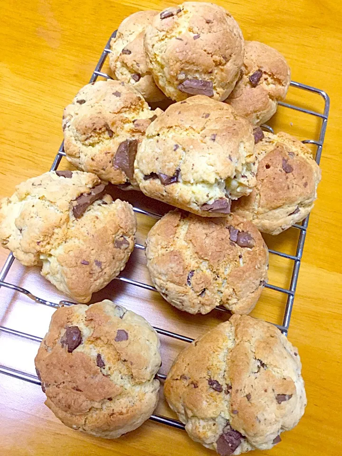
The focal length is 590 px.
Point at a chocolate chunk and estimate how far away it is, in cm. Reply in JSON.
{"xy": [126, 156], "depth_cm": 32.6}
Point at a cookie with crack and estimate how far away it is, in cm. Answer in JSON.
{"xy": [99, 368], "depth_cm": 30.0}
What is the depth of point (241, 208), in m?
0.34
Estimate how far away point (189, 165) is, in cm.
29.8
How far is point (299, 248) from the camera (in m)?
0.36
